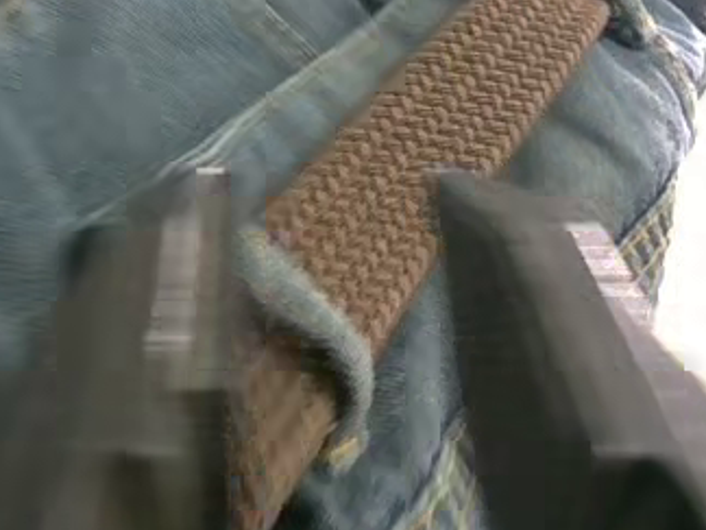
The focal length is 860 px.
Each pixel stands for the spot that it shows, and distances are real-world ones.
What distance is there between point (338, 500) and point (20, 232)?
0.194ft

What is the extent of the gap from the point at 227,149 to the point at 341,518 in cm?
5.7

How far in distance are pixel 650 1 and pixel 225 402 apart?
9.97 inches

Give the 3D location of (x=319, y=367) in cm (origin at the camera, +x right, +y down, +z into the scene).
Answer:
(-0.5, 1.4, 11.9)

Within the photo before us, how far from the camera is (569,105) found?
0.21 metres

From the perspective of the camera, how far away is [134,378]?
6.4 centimetres

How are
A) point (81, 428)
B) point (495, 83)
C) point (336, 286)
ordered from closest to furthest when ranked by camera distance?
point (81, 428) < point (336, 286) < point (495, 83)

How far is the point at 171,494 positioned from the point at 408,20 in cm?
13.4

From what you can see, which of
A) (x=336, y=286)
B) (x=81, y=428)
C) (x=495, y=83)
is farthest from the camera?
(x=495, y=83)

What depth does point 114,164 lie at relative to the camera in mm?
140

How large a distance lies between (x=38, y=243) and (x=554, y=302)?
0.08 metres

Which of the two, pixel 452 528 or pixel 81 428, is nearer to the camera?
pixel 81 428

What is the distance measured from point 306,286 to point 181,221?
43mm

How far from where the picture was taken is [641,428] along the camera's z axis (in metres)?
0.06

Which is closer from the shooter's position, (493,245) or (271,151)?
(493,245)

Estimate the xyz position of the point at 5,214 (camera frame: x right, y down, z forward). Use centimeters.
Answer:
(-5.0, -0.7, 11.8)

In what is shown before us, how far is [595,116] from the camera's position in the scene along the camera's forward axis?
0.699 feet

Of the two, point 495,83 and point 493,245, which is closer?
point 493,245

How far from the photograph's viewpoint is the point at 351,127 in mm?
148

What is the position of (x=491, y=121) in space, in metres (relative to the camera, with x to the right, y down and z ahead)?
(0.027, -0.029, 0.174)

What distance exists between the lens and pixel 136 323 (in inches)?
2.68

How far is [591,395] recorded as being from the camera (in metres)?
0.07

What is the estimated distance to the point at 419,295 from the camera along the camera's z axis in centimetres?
13.9
